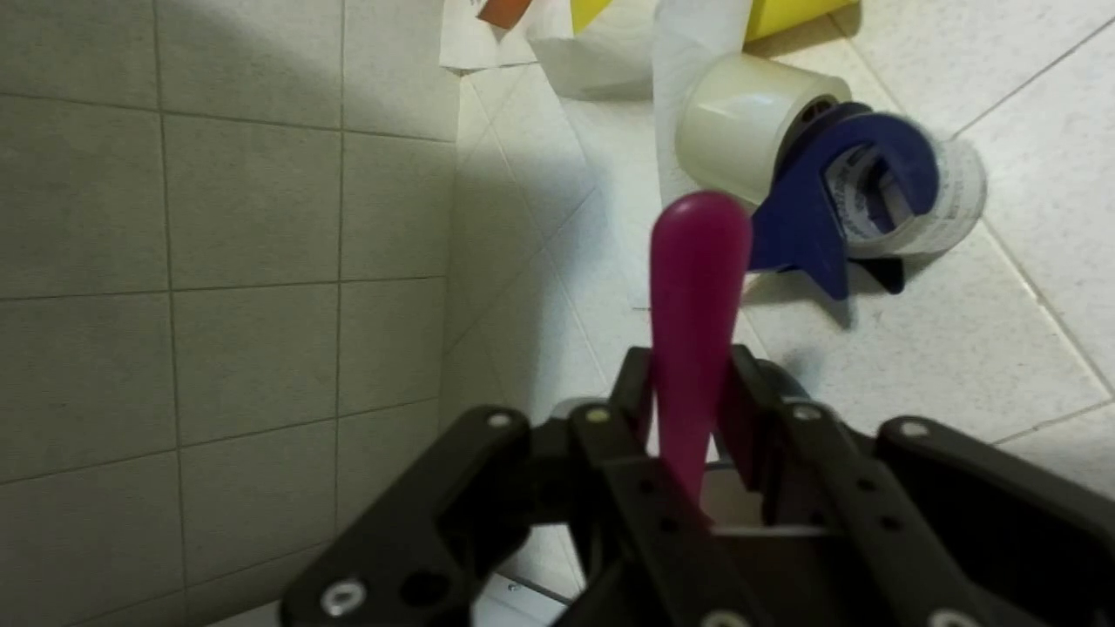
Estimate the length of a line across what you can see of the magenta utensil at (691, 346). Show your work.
True size ≈ 1.9 cm
Endpoints: (651, 339), (730, 353)
Apparent size = √((730 − 651)² + (353 − 339)²) = 80 px
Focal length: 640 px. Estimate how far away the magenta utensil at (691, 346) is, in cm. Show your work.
Distance = focal length × true size ÷ apparent size = 640 × 1.9 ÷ 80 = 15.2 cm
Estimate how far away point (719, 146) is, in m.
0.270
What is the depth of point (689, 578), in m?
0.075
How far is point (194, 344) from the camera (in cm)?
41.9
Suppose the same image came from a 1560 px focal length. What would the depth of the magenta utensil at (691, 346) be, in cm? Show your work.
Distance = focal length × true size ÷ apparent size = 1560 × 1.9 ÷ 80 = 37.0 cm
